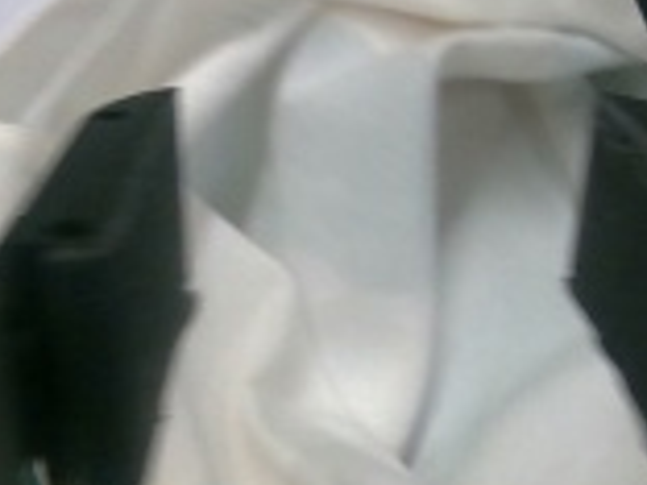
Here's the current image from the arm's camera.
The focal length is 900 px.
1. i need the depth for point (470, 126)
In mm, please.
About 266 millimetres
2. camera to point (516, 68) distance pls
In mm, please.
About 234 millimetres
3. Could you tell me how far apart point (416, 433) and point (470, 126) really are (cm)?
About 9.5 centimetres
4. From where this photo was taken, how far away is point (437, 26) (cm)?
About 23.5 centimetres
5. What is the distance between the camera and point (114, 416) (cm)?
About 8.5 centimetres
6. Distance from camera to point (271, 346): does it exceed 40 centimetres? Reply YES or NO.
NO
